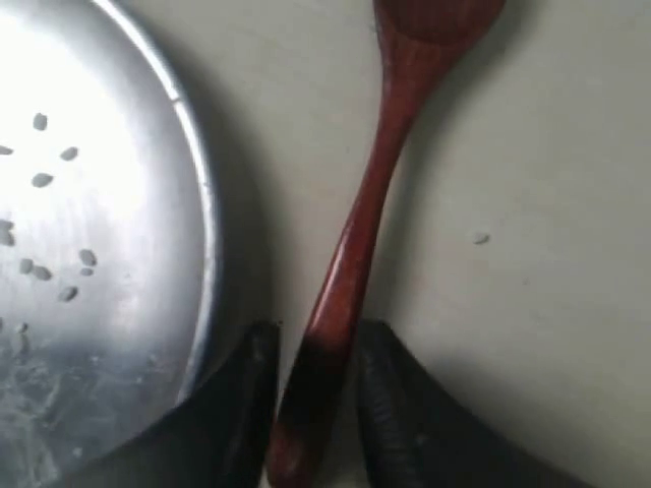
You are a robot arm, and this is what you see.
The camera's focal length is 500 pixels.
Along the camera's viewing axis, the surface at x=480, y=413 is 132 millimeters out.
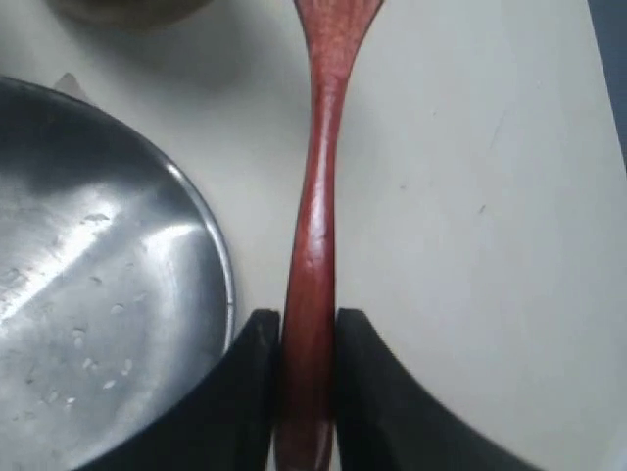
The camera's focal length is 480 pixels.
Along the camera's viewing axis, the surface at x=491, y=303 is 372 millimeters out.
